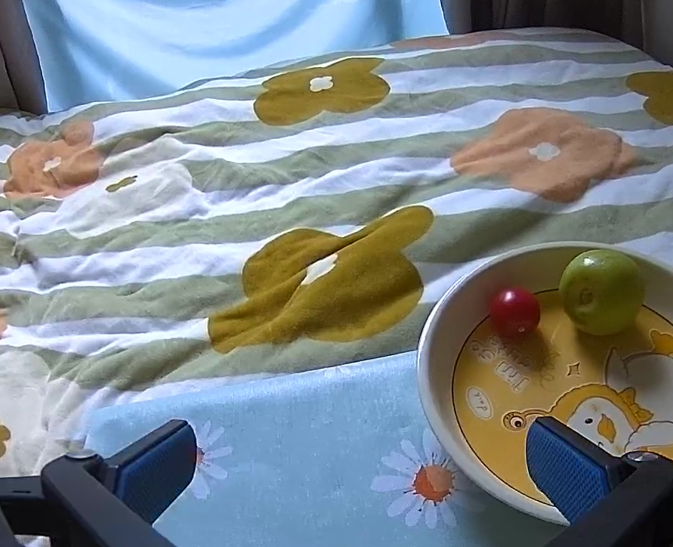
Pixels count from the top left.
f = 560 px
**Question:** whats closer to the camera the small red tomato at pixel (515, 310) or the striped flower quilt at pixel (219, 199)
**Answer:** small red tomato

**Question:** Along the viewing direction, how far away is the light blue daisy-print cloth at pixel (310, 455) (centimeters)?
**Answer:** 31.0

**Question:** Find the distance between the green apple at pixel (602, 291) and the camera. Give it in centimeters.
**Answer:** 30.5

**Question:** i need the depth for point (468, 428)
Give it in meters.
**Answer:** 0.296

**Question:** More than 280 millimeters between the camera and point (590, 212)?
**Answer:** Yep

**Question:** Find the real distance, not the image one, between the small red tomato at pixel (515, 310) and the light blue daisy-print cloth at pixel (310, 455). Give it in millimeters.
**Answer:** 149

